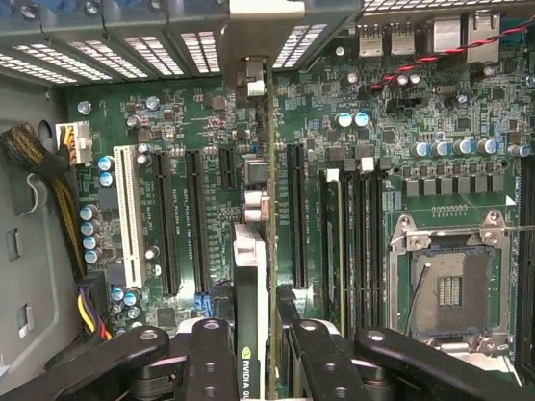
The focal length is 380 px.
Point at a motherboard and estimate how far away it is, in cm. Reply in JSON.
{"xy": [174, 129], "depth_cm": 23.1}
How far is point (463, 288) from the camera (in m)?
0.239
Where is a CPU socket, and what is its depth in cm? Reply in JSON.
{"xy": [448, 288], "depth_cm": 23.9}
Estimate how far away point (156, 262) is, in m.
0.241
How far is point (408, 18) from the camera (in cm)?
19.9
